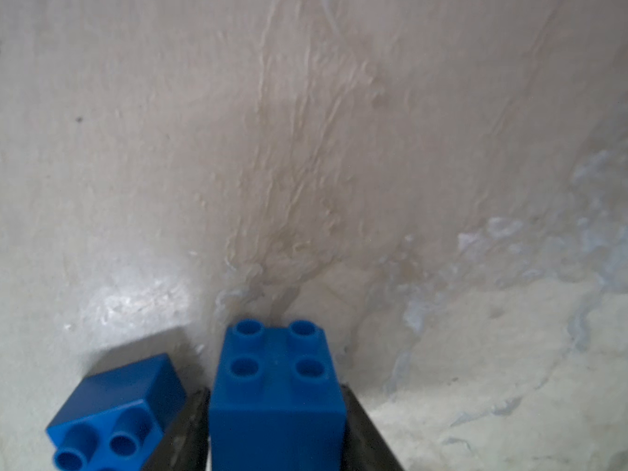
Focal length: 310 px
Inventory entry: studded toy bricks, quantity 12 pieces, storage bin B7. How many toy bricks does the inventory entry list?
12 pieces
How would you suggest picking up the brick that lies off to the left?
Grip it gently by two opposite flat sides rather than by its round studs.
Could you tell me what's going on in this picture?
A gripper with dark fingers has a blue studded toy brick between them, with another blue brick beside it on a worn, scuffed pale surface.
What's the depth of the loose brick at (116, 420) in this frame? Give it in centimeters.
Estimated at 8.1cm.
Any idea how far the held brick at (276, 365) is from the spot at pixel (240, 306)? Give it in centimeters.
2.2cm
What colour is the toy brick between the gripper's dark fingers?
The brick between the fingers is blue.
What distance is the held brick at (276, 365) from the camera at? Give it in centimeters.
I'd estimate 8.6cm.
